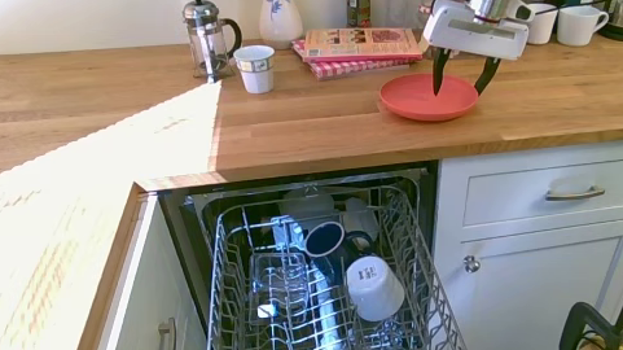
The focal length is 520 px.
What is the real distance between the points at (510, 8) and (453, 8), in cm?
10.1
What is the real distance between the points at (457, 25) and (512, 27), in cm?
10.7
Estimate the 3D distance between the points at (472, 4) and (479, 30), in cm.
5.4
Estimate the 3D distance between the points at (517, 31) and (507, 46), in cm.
3.1
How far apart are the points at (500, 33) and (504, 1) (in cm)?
7.2
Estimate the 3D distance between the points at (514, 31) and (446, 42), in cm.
13.5
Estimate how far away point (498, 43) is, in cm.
96.9
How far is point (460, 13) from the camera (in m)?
0.92
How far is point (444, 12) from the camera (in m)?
0.91
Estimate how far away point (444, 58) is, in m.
0.97
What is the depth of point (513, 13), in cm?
92.1
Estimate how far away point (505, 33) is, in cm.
96.3
